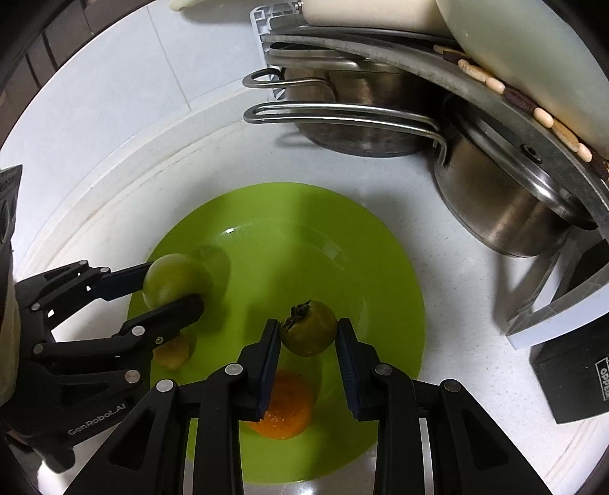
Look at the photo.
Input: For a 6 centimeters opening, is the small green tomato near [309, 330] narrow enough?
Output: Yes
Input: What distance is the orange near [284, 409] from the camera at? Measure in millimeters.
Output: 94 millimeters
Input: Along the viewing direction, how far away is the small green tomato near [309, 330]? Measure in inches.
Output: 4 inches
